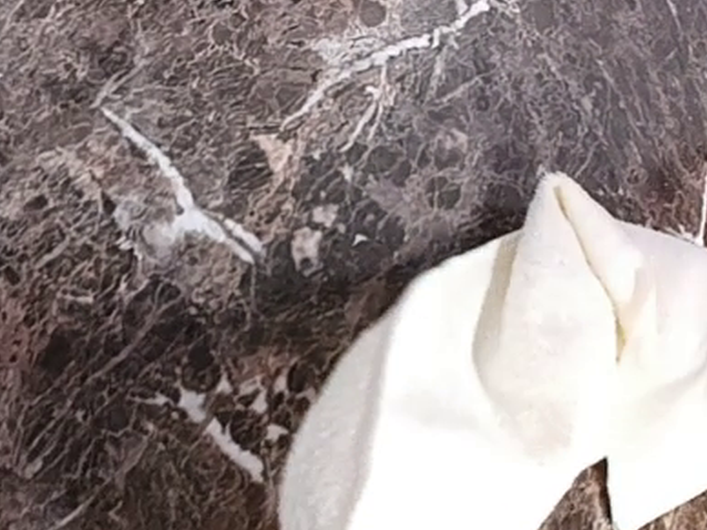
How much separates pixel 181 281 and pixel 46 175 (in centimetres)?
5.4

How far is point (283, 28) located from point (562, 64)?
17.3 cm

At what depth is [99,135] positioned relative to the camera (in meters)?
0.183

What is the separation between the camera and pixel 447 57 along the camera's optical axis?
0.272 m

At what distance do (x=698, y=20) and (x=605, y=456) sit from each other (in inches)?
15.57

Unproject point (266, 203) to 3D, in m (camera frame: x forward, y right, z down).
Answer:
(0.211, -0.029, -0.021)

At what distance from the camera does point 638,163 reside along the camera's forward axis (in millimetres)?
346

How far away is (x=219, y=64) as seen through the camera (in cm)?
21.0

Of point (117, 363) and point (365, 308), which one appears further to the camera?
point (365, 308)

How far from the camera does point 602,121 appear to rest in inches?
13.09

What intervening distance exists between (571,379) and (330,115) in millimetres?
131

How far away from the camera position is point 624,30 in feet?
1.227

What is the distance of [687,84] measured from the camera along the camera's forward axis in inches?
16.27

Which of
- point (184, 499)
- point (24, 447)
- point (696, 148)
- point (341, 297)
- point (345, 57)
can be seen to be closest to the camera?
point (24, 447)

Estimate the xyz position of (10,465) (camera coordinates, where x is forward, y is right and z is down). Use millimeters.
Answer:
(152, -96, 57)

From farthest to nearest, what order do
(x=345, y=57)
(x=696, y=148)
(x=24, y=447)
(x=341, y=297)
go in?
(x=696, y=148) > (x=345, y=57) > (x=341, y=297) > (x=24, y=447)

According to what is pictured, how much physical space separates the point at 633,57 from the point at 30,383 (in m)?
0.390

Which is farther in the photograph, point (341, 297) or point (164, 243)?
point (341, 297)

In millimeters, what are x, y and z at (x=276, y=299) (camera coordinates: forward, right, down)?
(207, -26, 11)

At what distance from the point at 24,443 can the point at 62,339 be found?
33mm

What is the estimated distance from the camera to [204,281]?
194 mm

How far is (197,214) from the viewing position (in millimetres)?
196

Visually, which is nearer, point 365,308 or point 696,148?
point 365,308
